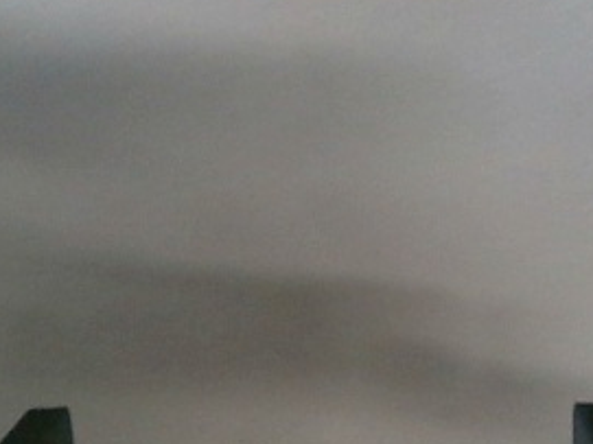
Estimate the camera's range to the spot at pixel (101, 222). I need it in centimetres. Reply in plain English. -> The camera is separated from the spot at pixel (101, 222) by 25.7 cm.
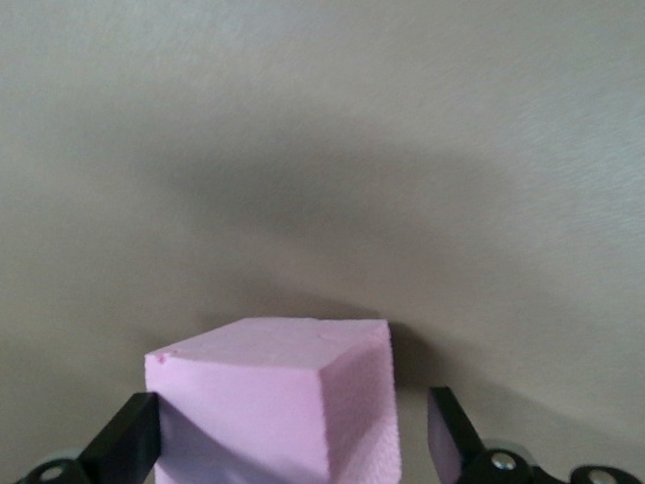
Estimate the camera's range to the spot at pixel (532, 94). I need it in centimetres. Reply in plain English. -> The camera is separated from the spot at pixel (532, 94) by 15.1 cm.
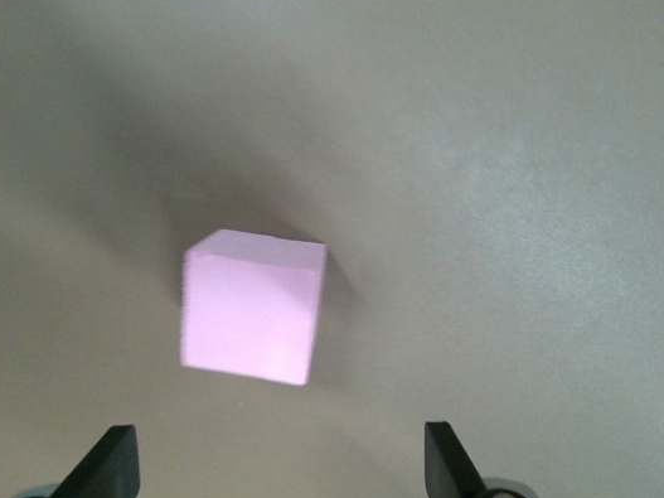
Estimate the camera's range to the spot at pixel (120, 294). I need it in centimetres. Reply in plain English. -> The camera is separated from the spot at pixel (120, 294) by 30.1 cm.
